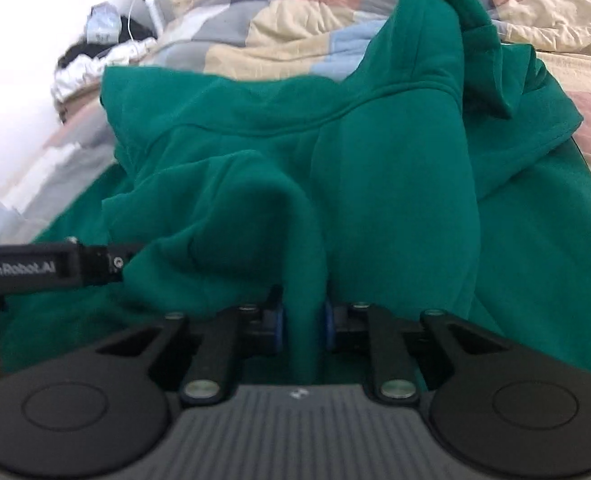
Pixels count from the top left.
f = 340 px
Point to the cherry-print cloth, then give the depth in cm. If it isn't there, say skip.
skip
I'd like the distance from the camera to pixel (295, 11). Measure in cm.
63.7 centimetres
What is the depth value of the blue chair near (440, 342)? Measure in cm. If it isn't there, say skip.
skip
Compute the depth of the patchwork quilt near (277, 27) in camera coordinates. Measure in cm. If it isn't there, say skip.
64.4 centimetres
